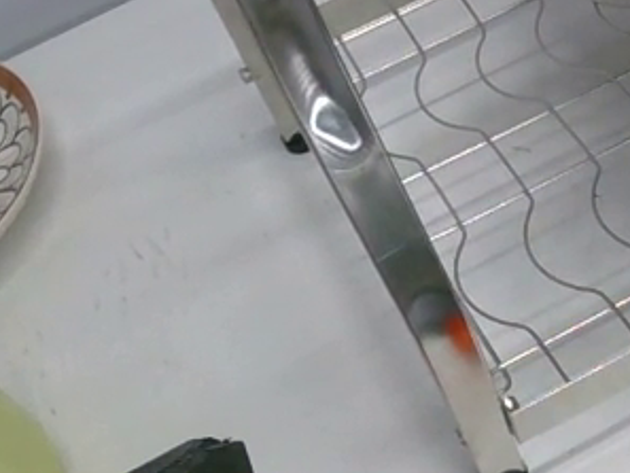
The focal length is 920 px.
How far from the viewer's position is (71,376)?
1.788ft

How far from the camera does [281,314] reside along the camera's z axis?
1.715ft

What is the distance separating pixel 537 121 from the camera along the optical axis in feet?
1.79

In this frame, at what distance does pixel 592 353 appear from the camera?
1.455 feet

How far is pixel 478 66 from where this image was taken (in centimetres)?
58.7

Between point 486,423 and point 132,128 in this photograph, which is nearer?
point 486,423

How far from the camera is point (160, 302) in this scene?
1.825ft

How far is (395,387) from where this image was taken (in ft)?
1.55

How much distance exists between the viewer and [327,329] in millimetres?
506

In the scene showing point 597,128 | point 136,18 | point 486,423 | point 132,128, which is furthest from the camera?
point 136,18

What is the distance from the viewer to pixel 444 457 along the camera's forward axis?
17.28 inches

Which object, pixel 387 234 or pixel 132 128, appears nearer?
pixel 387 234

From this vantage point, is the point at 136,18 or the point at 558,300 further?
the point at 136,18

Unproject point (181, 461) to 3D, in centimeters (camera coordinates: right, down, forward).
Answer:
(-1.8, 3.1, 13.1)

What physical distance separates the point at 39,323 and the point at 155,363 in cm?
8.6

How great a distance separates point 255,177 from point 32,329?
15.6cm

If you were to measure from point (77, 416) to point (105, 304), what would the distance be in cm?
7.1

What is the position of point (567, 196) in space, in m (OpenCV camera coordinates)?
(0.141, -0.024, 0.507)

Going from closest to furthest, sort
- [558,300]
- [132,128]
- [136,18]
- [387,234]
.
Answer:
[387,234] < [558,300] < [132,128] < [136,18]

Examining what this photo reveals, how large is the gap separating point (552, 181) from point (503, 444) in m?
0.19

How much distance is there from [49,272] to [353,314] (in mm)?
199

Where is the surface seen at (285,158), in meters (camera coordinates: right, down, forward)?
(-0.015, -0.047, 0.591)

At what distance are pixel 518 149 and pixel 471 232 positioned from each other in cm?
6.3
